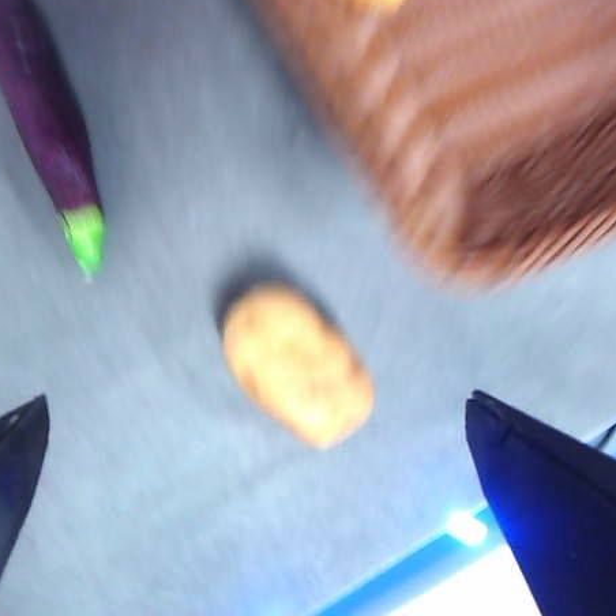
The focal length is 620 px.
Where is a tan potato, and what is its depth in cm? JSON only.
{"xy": [290, 360], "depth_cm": 30.5}
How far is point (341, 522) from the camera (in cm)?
36.0
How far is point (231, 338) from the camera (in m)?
0.315
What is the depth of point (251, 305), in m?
0.316
